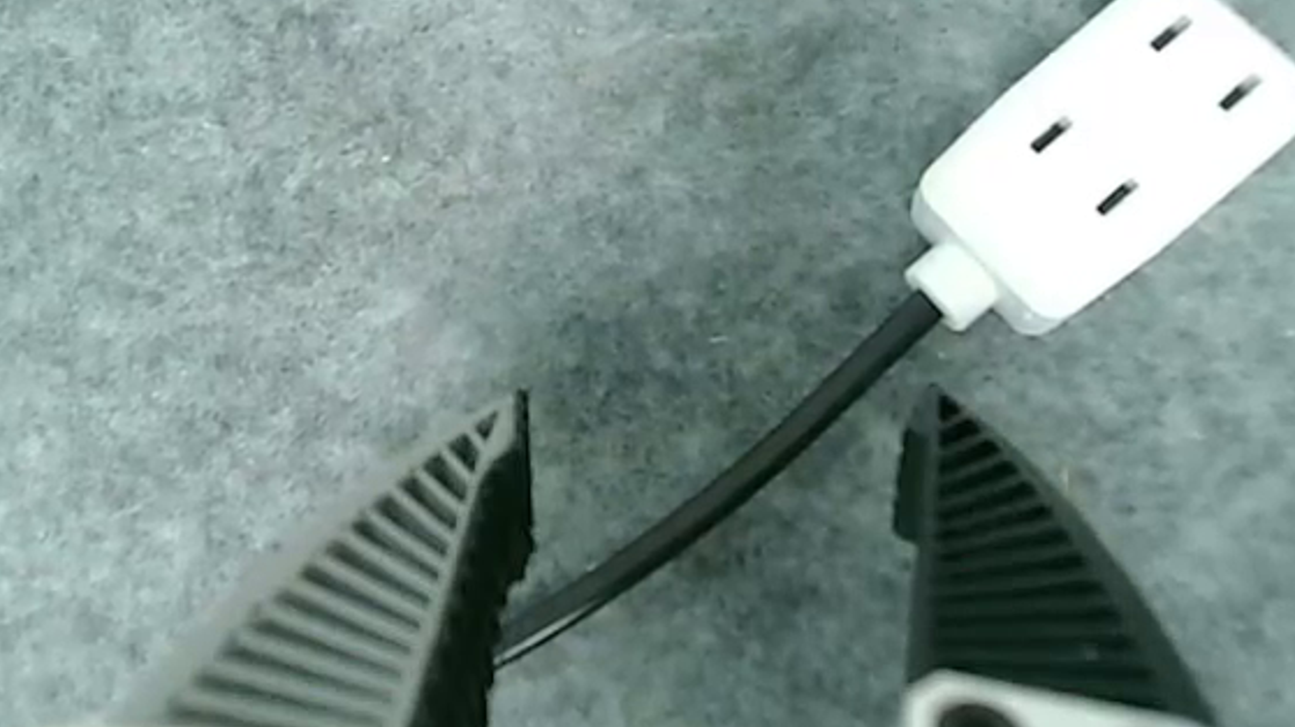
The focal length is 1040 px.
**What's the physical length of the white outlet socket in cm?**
4.9

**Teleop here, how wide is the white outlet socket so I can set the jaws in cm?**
3.0

